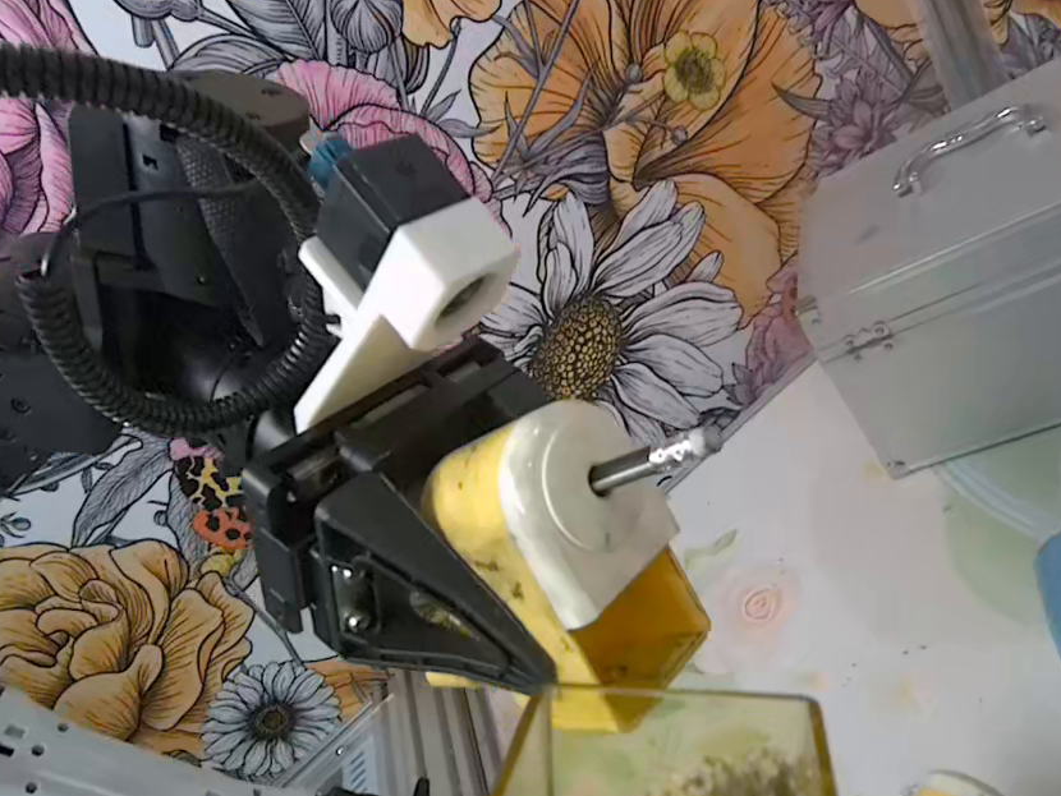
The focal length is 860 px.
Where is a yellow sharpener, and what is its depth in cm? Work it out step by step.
Location: (575, 553)
Edges: (511, 608), (669, 511)
Span in pixels = sqrt((669 - 511)^2 + (608 - 511)^2) = 185 px
Actual span: about 5.3 cm
Distance from the camera = focal length * actual span / span in pixels = 860 * 5.3 / 185 = 24.6 cm
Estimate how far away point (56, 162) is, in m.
0.599
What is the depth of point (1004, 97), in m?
0.575
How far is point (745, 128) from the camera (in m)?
0.751
